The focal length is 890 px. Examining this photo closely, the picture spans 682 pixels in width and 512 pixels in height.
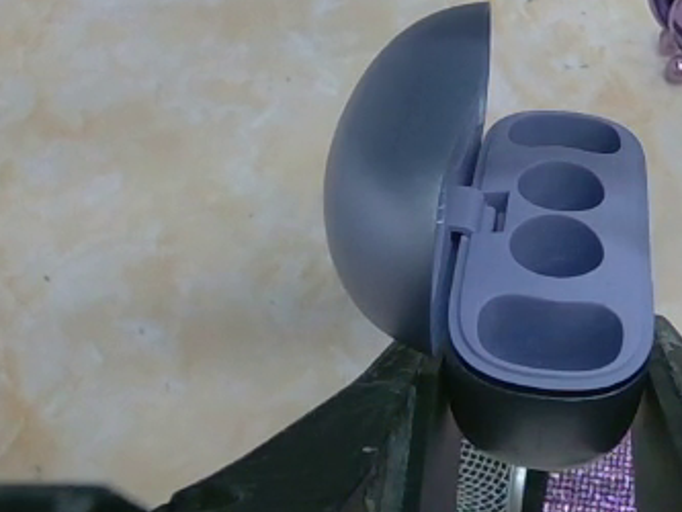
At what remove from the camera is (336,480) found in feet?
0.27

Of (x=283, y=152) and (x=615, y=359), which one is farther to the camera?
(x=283, y=152)

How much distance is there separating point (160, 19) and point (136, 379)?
20.2cm

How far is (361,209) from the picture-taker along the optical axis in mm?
109

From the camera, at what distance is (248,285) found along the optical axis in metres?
0.40

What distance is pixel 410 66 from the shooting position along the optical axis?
0.395ft

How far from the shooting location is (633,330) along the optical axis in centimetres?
10.8

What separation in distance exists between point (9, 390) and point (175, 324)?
70mm

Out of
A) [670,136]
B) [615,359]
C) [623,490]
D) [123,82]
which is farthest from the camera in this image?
[123,82]

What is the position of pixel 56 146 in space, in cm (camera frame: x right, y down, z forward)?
(-13.2, -5.3, 46.1)

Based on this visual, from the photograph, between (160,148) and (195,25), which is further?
(195,25)

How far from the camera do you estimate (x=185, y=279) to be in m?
0.41

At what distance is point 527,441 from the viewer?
0.363 feet

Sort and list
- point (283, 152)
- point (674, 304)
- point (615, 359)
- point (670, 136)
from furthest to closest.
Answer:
point (283, 152), point (670, 136), point (674, 304), point (615, 359)

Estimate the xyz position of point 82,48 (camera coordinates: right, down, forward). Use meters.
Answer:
(-0.129, -0.108, 0.491)

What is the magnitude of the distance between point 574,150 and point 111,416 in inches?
11.41

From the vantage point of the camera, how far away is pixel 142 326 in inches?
15.72

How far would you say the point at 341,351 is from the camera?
1.214 ft

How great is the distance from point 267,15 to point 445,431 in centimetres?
40.6

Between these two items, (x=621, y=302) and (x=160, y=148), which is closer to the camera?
(x=621, y=302)

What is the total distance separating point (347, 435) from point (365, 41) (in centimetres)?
37.7

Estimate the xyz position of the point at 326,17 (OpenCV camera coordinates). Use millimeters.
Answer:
(-6, -123, 464)

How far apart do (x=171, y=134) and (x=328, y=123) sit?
3.00 inches
